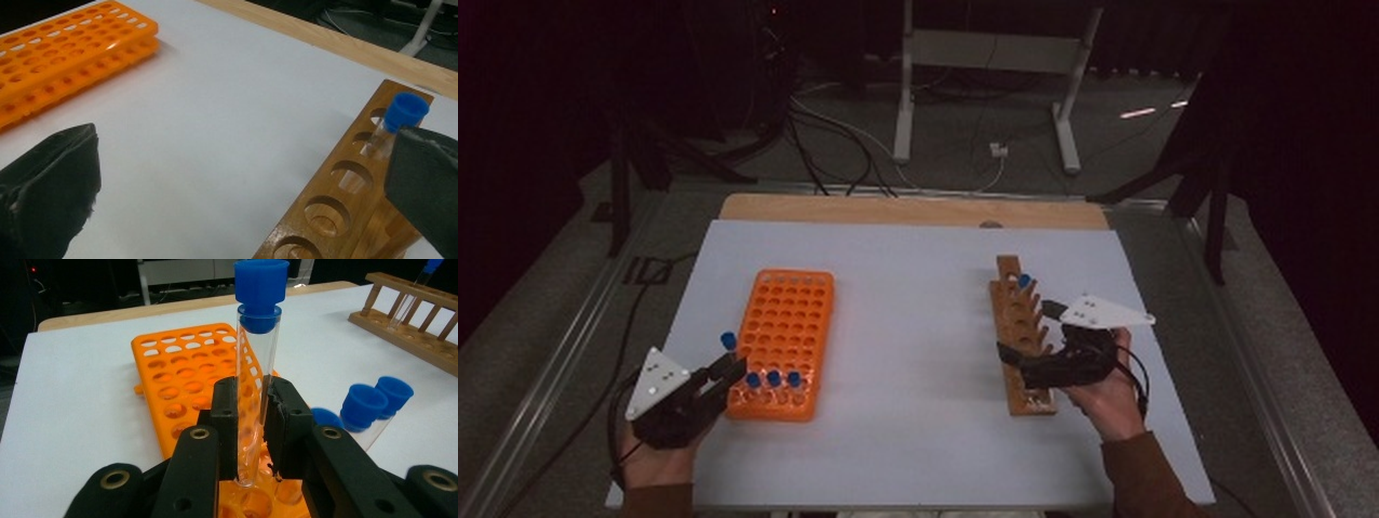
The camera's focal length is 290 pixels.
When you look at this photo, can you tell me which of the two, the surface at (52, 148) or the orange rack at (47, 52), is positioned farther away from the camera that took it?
the orange rack at (47, 52)

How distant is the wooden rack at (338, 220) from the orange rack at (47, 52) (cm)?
35.0 cm

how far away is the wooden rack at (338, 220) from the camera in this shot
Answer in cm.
15.6 cm

